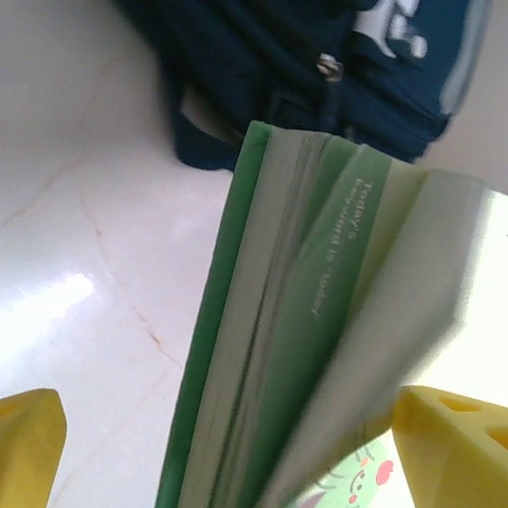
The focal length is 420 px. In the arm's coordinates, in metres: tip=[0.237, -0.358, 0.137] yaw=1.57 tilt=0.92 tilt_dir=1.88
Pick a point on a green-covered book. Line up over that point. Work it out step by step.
Green-covered book: pixel (294, 302)
Going straight down, the gripper lands at: (227, 408)
Offset right in the image ≈ -0.010 m, ignoring height (the point only appears right of the landing spot because of the viewpoint)
Offset up in the image ≈ 0.032 m
Image right, in the arm's axes = (cos(yaw), sin(yaw)) = (cos(1.57), sin(1.57)) = (0.001, 1.000)
Image up, in the arm's axes = (-sin(yaw), cos(yaw)) = (-1.000, 0.001)
Move = offset right × image right + offset up × image up = -0.010 × (0.001, 1.000) + 0.032 × (-1.000, 0.001) = (-0.032, -0.010) m
New position = tip + move = (0.237, -0.358) + (-0.032, -0.010) = (0.205, -0.368) m
Distance to move = √((-0.032)² + (-0.010)²) = 0.034 m
Lined up before moving (within 0.02 m)? 0.034 ≥ 0.02, so no
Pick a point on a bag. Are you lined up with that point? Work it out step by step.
Bag: pixel (374, 73)
Going straight down, the gripper lands at: (227, 408)
Offset right in the image ≈ 0.210 m
Offset up in the image ≈ 0.110 m
Image right, in the arm's axes = (cos(yaw), sin(yaw)) = (cos(1.57), sin(1.57)) = (0.001, 1.000)
Image up, in the arm's axes = (-sin(yaw), cos(yaw)) = (-1.000, 0.001)
Move = offset right × image right + offset up × image up = 0.210 × (0.001, 1.000) + 0.110 × (-1.000, 0.001) = (-0.110, 0.210) m
New position = tip + move = (0.237, -0.358) + (-0.110, 0.210) = (0.127, -0.148) m
Distance to move = √((-0.110)² + 0.210²) = 0.237 m
Lined up (within 0.02 m)? 0.237 ≥ 0.02, so no
